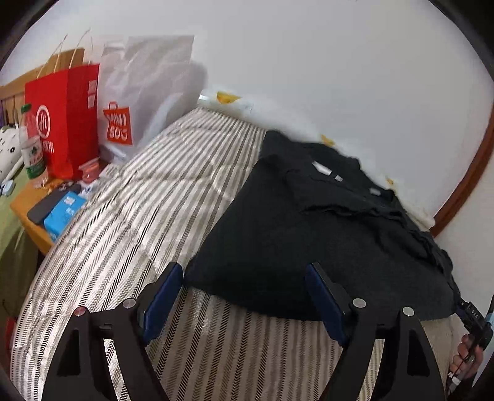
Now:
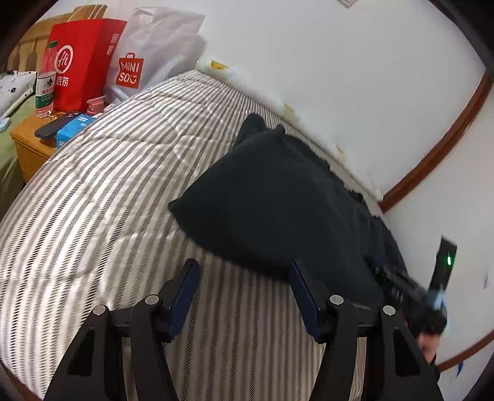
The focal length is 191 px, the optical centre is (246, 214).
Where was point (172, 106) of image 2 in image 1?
[153, 199]
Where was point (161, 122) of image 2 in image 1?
[130, 253]
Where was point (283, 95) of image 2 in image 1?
[316, 123]
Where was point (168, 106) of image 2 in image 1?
[145, 201]
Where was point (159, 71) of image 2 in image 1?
[153, 118]
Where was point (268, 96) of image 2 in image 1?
[298, 129]
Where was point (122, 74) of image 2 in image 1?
[112, 128]
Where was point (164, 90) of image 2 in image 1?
[145, 162]
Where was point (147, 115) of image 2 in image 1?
[109, 239]
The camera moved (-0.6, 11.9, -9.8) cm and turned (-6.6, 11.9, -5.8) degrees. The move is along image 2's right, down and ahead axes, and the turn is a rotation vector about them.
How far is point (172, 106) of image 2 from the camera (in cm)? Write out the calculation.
Same point in image 1: (153, 199)
Lens distortion: too large to triangulate
Estimated depth ≈ 23.8 cm
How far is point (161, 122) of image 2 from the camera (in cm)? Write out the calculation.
Same point in image 1: (130, 253)
Lens distortion: too large to triangulate
Estimated depth ≈ 20.0 cm
